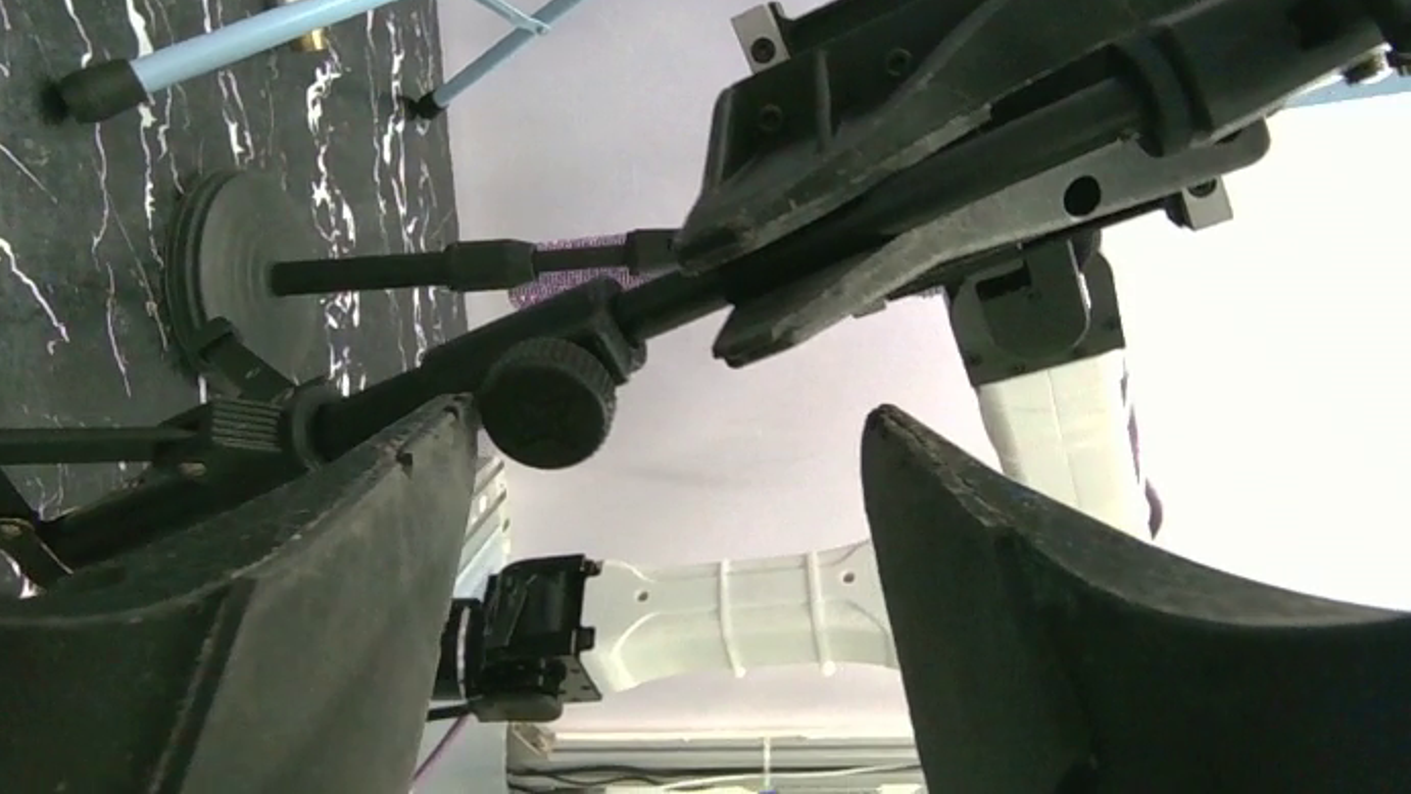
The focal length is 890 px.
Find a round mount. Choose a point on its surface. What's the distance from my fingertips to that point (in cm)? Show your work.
Where the fingertips would meet: pixel (664, 418), depth ~ 14.9 cm
Round mount: pixel (233, 233), depth ~ 40.5 cm
Forward = object depth - fingertip depth = 40.5 - 14.9 = 25.6 cm
Right of the fingertips ~ -20.2 cm
Down from the fingertips ~ -5.4 cm
Total distance = sqrt(forward**2 + right**2 + down**2) = sqrt(25.6**2 + (-20.2)**2 + (-5.4)**2) = 33.1 cm
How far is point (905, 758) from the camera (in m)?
0.817
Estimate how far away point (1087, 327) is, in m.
0.292
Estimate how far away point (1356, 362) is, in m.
0.725
